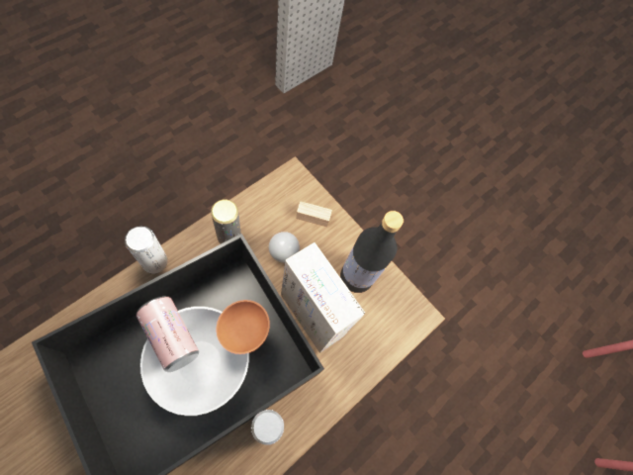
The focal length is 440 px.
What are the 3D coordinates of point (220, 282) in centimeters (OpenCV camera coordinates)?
(-20.5, 9.6, 94.0)

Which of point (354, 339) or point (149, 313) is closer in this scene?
point (149, 313)

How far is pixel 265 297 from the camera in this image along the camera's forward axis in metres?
0.938

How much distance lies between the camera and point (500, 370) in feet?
5.452

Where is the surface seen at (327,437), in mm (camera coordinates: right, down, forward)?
(39, 682, 1507)

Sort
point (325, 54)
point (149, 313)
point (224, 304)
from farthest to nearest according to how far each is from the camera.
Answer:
point (325, 54), point (224, 304), point (149, 313)

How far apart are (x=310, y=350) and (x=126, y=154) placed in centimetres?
141.1

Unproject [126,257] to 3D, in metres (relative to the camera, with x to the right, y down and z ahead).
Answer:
(-0.718, 0.076, 1.668)

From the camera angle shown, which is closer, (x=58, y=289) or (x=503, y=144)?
(x=58, y=289)

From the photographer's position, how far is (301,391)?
87.7 cm

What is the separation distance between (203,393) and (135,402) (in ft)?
0.412

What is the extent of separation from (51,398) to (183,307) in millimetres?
282

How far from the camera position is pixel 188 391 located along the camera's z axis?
84.3cm

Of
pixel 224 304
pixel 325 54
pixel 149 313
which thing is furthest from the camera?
pixel 325 54

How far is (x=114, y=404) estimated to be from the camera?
82.8 cm

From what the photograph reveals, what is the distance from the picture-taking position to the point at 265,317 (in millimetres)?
829

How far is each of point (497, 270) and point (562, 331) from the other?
335 mm

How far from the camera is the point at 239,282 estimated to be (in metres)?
0.944

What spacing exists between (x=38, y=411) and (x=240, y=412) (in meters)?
0.369

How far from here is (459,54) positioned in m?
2.265

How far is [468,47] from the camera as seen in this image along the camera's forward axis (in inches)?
90.29

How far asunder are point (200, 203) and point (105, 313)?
1.027 metres
